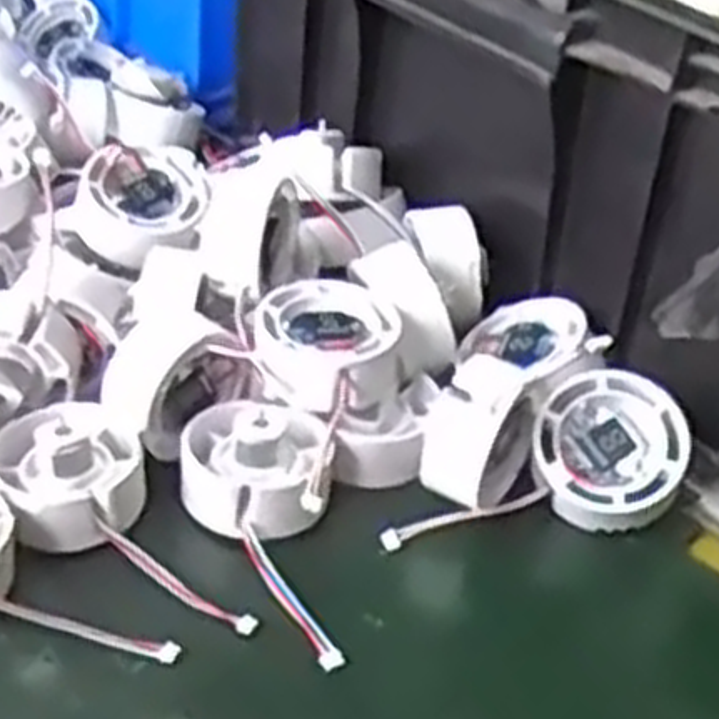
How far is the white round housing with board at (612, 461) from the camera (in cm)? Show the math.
Edges: (612, 368), (612, 533)
Actual size: about 6.1 cm
Size in the image = 533 - 368 = 165 px
Focal length: about 1330 px
Depth = focal length * actual size / size in the image = 1330 * 6.1 / 165 = 49.2 cm
